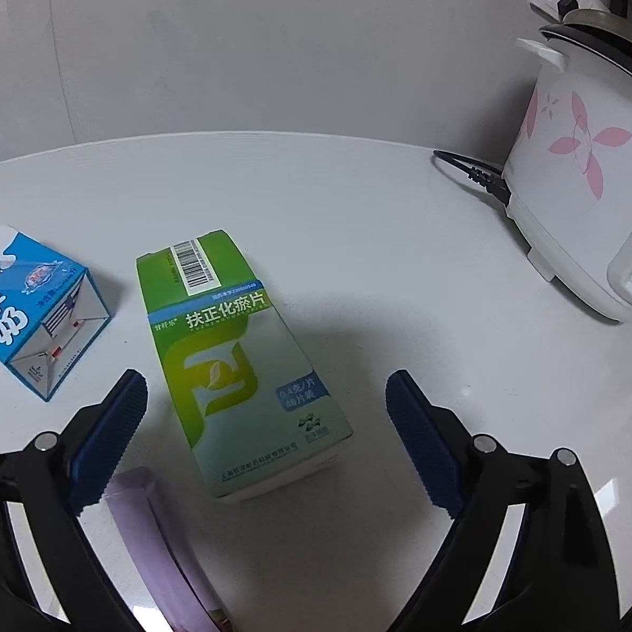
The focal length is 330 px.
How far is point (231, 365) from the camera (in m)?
0.11
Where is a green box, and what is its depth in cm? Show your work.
Location: (240, 367)
Edges: (168, 390), (292, 335)
Apparent span = √((292 − 168)² + (390 − 335)²) = 136 px
Actual span ≈ 4.8 cm
Distance = focal length × actual span ÷ apparent span = 330 × 4.8 ÷ 136 = 11.6 cm
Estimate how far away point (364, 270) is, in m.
0.21
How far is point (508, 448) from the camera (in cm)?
12.7
